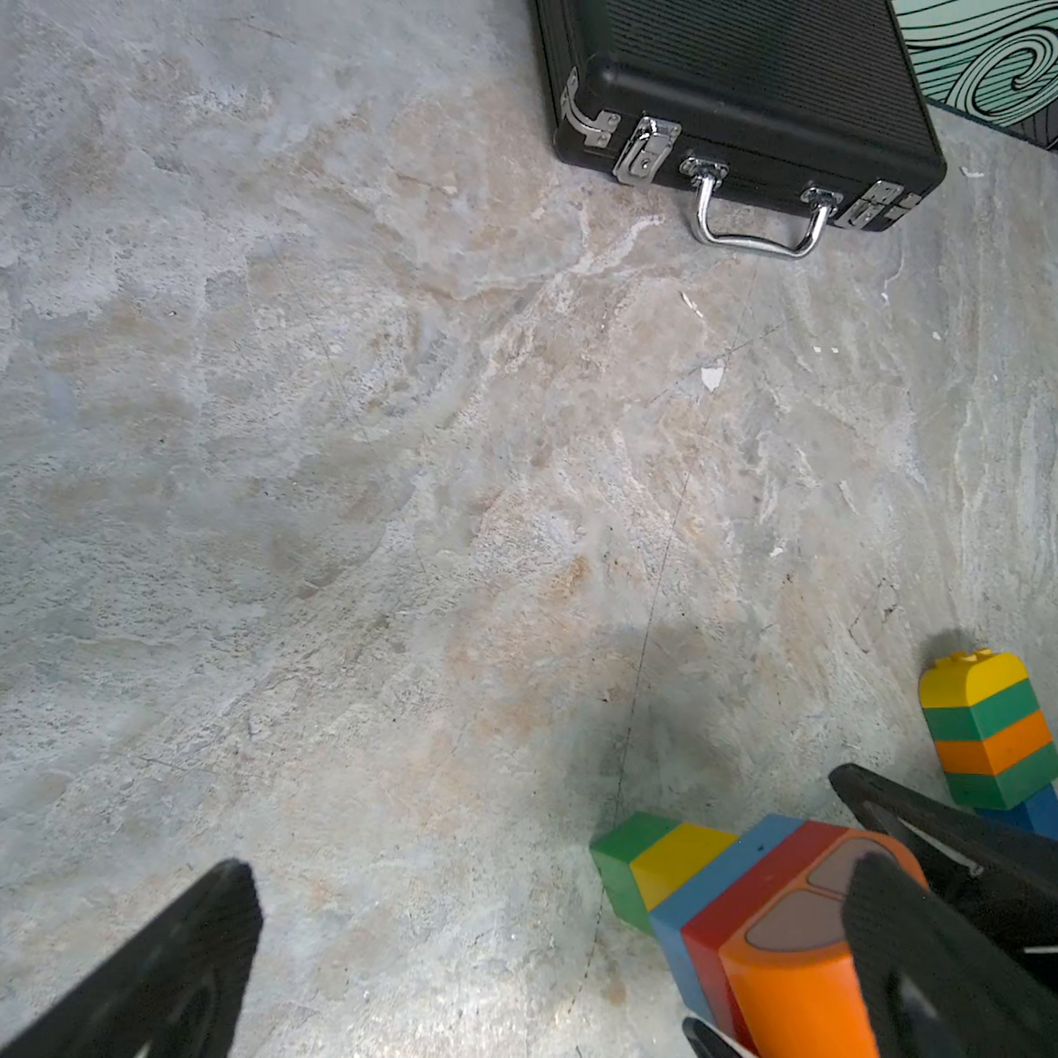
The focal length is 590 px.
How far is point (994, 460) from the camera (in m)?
0.479
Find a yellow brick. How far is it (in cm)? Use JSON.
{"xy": [964, 677], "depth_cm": 36.0}
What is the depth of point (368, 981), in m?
0.233
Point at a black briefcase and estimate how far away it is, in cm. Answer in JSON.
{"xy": [753, 100], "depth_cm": 36.7}
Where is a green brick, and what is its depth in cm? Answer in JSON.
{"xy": [647, 828], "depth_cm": 26.9}
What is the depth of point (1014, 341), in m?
0.538
